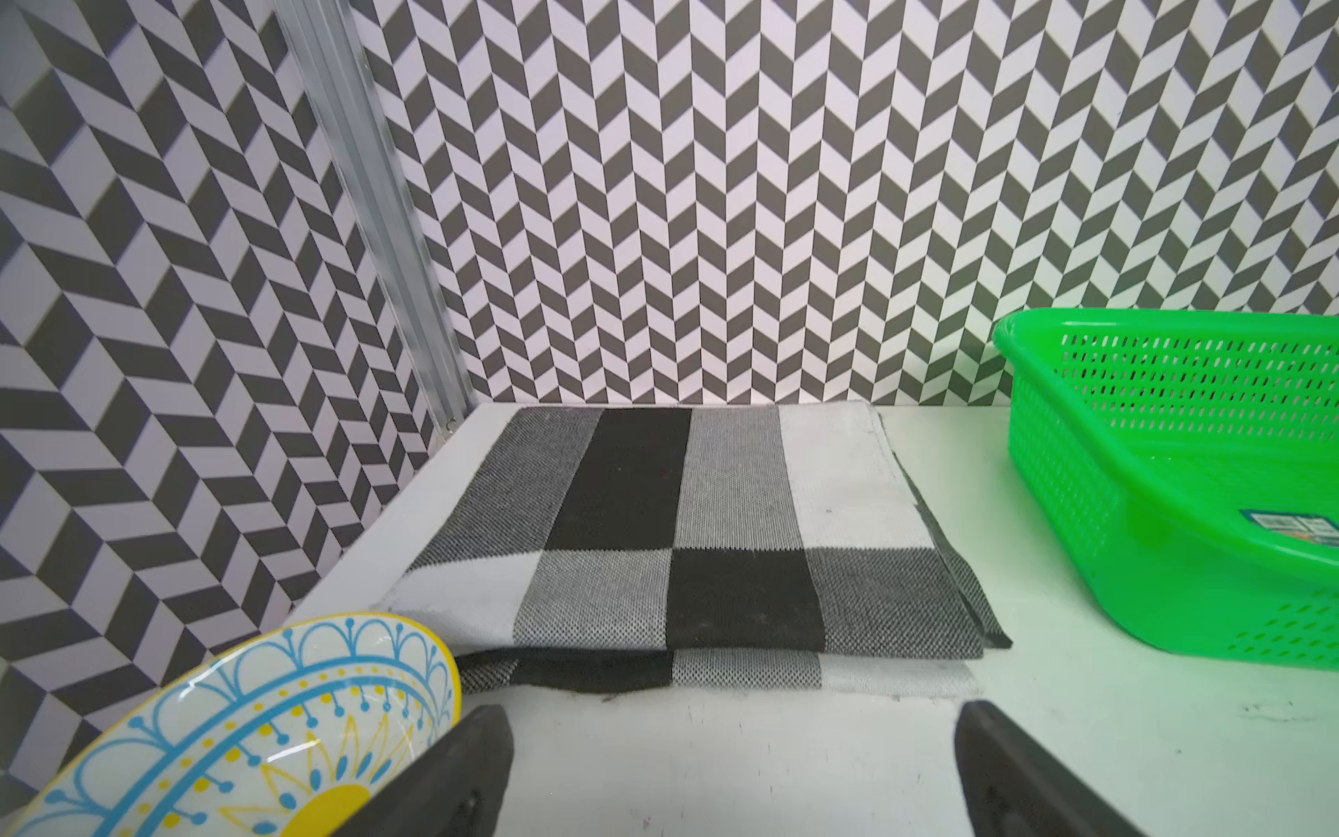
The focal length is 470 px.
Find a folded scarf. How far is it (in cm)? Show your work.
Location: (689, 536)
Edges: (428, 546), (952, 548)
Apparent span = sqrt((952 - 428)^2 + (548 - 546)^2) = 524 px
True span: about 33.4 cm
Depth = focal length * true span / apparent span = 470 * 33.4 / 524 = 30.0 cm
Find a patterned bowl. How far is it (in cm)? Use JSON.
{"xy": [253, 724], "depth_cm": 18.2}
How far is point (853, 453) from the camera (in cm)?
37.0
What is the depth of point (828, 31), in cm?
34.4
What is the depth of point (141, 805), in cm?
15.6
